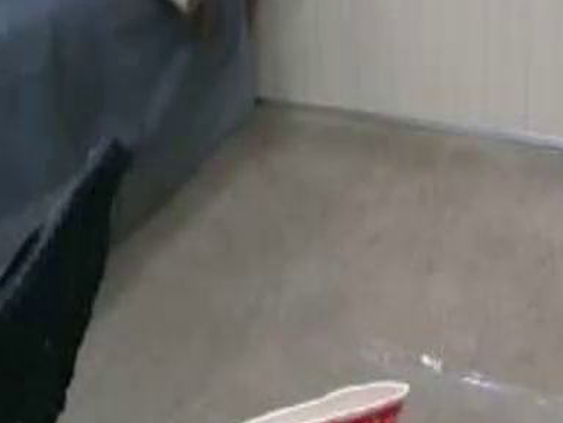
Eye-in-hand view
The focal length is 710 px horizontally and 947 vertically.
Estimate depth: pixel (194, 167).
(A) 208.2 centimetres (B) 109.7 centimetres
B
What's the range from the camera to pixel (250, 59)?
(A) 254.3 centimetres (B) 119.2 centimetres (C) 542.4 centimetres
B
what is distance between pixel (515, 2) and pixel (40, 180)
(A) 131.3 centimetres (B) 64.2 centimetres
B
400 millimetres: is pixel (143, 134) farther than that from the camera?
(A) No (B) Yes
B
